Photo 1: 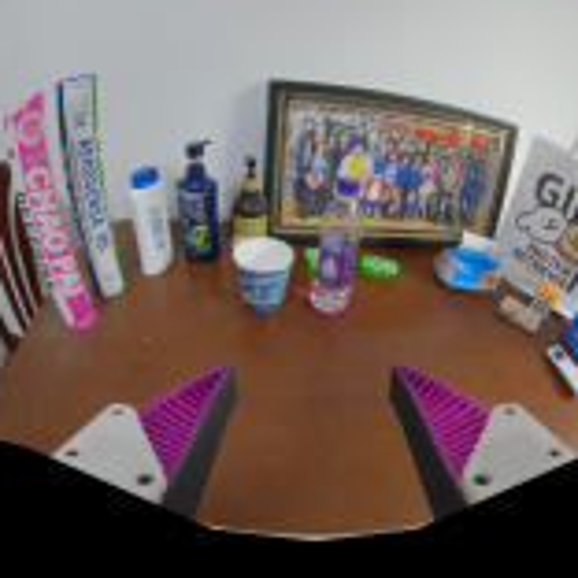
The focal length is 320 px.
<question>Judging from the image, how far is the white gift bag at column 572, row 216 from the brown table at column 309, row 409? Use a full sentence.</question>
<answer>The 3D distance between the white gift bag at column 572, row 216 and the brown table at column 309, row 409 comes to 0.644m.</answer>
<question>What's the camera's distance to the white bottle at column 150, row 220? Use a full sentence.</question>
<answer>The estimated depth of the white bottle at column 150, row 220 from the camera is 0.534m.</answer>
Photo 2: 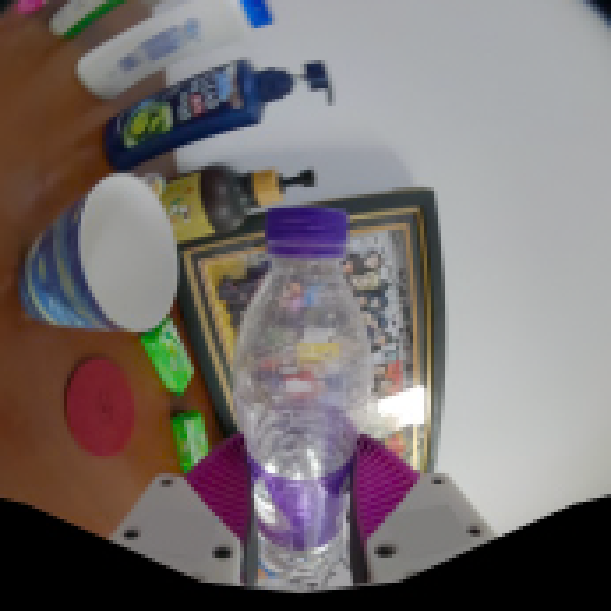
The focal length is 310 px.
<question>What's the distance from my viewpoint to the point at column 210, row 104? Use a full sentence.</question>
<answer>The z-distance from the camera to the point at column 210, row 104 is 0.221m.</answer>
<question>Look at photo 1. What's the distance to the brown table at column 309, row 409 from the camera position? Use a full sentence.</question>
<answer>By my estimate, the brown table at column 309, row 409 is 0.422m from the camera.</answer>
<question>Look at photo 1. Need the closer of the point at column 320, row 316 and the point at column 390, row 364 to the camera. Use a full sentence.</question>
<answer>Of the two, the point at column 320, row 316 and the point at column 390, row 364, the one nearest the camera is the point at column 390, row 364.</answer>
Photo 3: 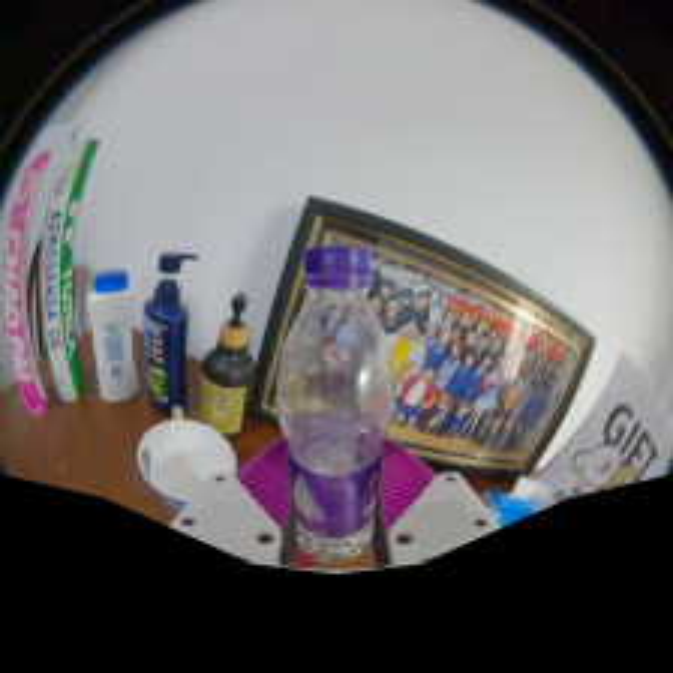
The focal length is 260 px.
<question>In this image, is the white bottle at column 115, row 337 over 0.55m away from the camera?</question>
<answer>No.</answer>
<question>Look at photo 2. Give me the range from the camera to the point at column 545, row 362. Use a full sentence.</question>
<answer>The point at column 545, row 362 has a depth from the camera of 0.468m.</answer>
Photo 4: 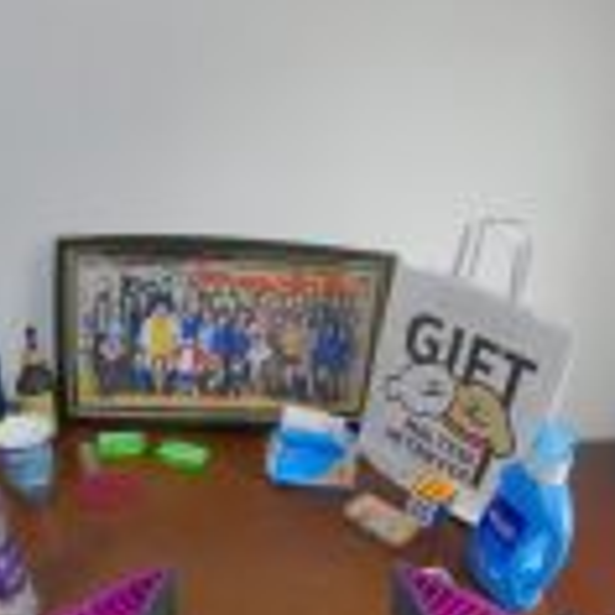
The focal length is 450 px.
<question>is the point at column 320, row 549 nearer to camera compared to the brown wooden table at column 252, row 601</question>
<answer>No.</answer>
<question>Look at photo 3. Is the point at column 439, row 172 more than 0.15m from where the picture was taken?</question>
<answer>Yes.</answer>
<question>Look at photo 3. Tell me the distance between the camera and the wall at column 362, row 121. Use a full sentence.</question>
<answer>The range from the camera to the wall at column 362, row 121 is 0.317m.</answer>
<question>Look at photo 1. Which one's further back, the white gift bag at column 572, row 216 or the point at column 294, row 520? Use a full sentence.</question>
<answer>Checking the white gift bag at column 572, row 216 against the point at column 294, row 520, the farther from the camera turns out to be the white gift bag at column 572, row 216.</answer>
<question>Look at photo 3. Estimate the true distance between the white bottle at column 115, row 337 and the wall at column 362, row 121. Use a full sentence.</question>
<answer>The estimated distance from the wall at column 362, row 121 to the white bottle at column 115, row 337 is 0.496m.</answer>
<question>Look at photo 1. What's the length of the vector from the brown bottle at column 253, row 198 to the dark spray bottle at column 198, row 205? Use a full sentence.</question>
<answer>The 3D distance between the brown bottle at column 253, row 198 and the dark spray bottle at column 198, row 205 comes to 0.104m.</answer>
